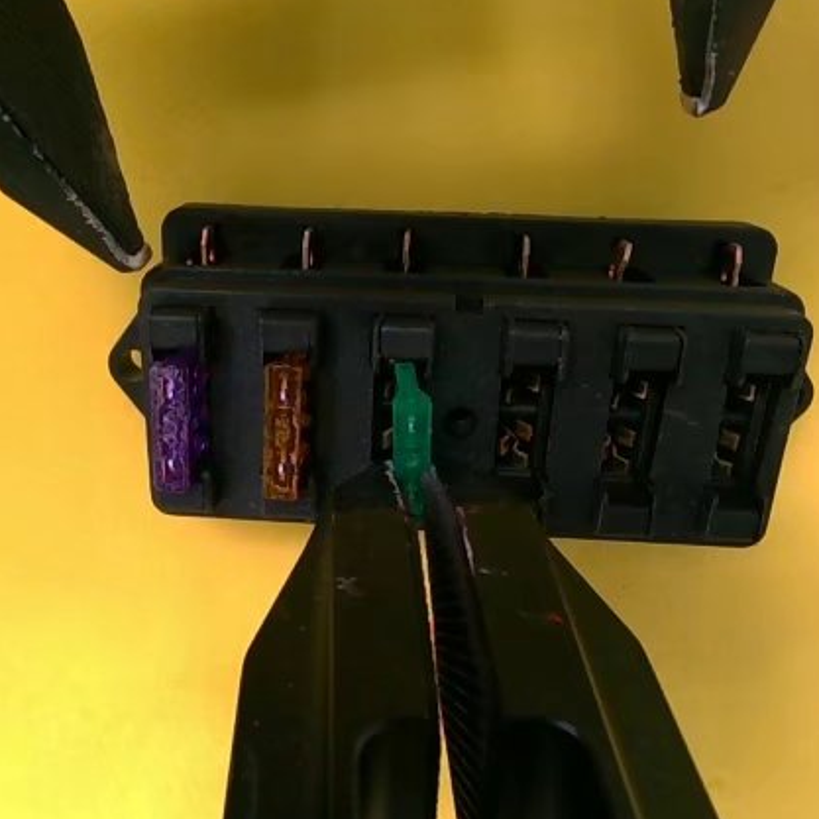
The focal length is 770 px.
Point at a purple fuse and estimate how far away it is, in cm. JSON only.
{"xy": [177, 380], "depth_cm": 10.5}
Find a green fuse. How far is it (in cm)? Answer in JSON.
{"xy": [413, 409], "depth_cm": 10.2}
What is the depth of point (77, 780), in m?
0.16
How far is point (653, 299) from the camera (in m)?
0.10
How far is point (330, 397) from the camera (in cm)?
10.9
